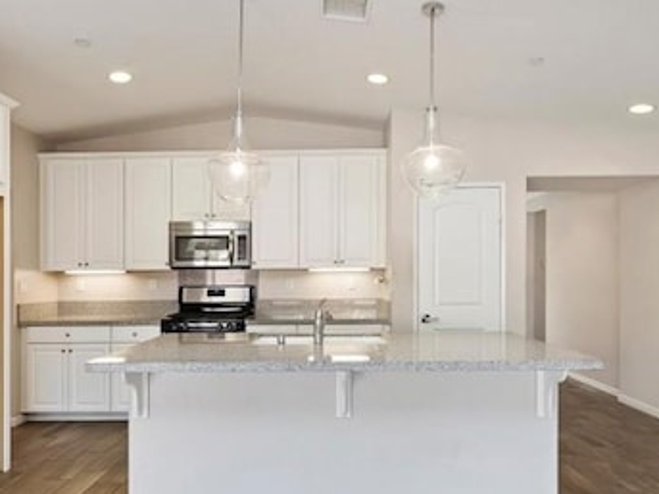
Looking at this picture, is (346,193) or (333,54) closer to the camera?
(333,54)

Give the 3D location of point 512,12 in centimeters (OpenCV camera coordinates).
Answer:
(96, -123, 326)

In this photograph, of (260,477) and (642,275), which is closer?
(260,477)

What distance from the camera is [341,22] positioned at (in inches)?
136

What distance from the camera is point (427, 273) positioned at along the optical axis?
5.09 m

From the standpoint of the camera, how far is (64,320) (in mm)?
5112

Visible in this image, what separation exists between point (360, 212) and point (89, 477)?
305cm

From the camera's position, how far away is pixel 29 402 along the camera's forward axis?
506cm

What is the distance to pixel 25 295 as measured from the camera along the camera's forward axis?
5.19 m

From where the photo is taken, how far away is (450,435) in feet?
9.91

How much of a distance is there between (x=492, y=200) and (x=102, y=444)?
3.70m

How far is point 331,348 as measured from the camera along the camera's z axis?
285 centimetres

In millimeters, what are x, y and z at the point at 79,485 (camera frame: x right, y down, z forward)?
(-1554, 1482, 3629)

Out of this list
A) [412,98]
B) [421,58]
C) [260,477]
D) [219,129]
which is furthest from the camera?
[219,129]

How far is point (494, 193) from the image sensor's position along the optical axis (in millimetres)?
5162

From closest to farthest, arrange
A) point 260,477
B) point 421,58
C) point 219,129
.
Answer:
point 260,477 < point 421,58 < point 219,129

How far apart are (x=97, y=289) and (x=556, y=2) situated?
4552 millimetres

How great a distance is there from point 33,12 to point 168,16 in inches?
28.2

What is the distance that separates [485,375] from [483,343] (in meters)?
0.18

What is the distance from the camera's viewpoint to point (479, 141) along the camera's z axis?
5.19 m

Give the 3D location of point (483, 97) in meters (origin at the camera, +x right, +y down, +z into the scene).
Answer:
(1.15, -1.13, 4.63)

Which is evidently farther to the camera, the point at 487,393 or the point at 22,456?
the point at 22,456

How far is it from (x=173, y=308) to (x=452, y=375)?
3.37 metres
